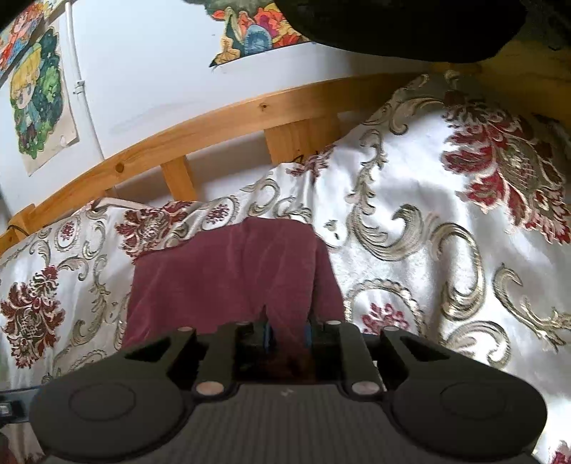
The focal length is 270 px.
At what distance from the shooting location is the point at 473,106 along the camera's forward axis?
197 mm

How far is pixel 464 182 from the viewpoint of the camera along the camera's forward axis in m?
0.17

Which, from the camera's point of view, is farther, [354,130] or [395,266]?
[354,130]

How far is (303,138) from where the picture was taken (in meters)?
0.39

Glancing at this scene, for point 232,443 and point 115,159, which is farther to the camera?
point 115,159

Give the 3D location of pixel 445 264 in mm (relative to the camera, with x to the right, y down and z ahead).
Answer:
(110, 12, 162)

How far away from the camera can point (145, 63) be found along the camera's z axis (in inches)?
14.40

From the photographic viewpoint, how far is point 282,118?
1.229 ft

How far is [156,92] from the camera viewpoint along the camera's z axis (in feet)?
1.31

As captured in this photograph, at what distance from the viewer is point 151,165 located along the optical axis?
15.94 inches

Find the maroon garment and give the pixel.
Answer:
(232,275)

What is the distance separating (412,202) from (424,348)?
167 mm

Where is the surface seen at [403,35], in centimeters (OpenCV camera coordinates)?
(9.1, -16.9, 14.4)

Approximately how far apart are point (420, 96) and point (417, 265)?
0.683ft

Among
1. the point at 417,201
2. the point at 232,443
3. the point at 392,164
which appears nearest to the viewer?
the point at 232,443

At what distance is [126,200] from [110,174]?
6.5 cm

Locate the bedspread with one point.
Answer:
(410, 186)

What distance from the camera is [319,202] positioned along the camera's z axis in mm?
279

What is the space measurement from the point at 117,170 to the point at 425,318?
0.52 m
